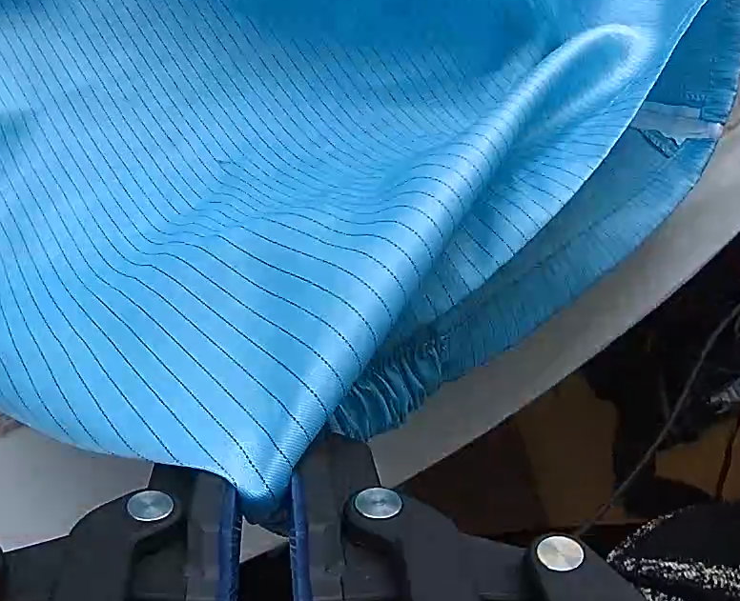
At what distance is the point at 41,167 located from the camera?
0.648 ft

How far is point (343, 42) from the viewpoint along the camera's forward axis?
0.244 metres

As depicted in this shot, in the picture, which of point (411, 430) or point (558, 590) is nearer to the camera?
point (558, 590)

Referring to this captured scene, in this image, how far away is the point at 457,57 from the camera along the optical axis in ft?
0.838

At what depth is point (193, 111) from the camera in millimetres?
225

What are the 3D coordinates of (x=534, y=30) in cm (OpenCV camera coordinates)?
(8.5, -12.7, 25.6)

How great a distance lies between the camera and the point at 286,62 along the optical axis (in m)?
0.239

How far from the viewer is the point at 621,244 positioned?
23.6 cm

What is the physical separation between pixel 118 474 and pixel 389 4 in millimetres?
230

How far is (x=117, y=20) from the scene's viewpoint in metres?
0.216

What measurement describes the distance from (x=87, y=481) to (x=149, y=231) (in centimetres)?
10.2

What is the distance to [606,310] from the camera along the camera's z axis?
0.314 m

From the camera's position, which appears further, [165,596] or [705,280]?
[705,280]

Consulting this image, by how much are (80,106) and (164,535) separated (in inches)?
7.71

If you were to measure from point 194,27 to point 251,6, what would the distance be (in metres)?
0.027

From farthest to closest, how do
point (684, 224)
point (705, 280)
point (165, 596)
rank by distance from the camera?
point (705, 280)
point (684, 224)
point (165, 596)

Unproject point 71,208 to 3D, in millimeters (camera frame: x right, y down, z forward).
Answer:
(-111, -33, 197)

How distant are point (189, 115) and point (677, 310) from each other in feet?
2.819

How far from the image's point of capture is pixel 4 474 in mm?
191

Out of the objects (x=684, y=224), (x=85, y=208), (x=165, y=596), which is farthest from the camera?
(x=684, y=224)

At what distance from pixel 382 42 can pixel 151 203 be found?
12.7 centimetres

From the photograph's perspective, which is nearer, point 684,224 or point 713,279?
point 684,224

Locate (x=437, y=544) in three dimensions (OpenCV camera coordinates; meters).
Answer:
(0.010, 0.033, 0.076)
